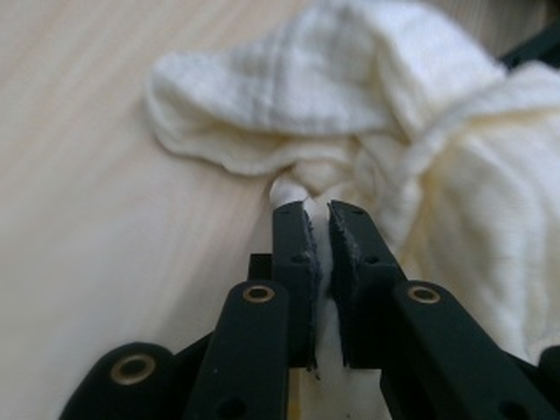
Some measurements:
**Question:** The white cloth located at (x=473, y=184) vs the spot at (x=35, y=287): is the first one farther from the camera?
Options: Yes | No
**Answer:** No

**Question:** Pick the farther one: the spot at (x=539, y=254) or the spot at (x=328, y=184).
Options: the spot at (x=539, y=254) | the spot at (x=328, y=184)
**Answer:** the spot at (x=328, y=184)

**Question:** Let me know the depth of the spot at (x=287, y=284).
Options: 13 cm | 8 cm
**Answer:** 8 cm

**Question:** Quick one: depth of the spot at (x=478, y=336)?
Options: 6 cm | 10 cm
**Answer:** 6 cm

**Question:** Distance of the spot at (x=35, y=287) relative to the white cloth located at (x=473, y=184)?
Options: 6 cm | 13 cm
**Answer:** 13 cm

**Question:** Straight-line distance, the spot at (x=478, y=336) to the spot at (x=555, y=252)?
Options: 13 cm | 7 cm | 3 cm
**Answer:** 3 cm

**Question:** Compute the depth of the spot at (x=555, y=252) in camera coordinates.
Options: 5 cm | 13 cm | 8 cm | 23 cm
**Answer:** 8 cm

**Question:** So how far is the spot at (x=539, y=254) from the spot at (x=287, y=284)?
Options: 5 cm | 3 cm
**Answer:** 5 cm

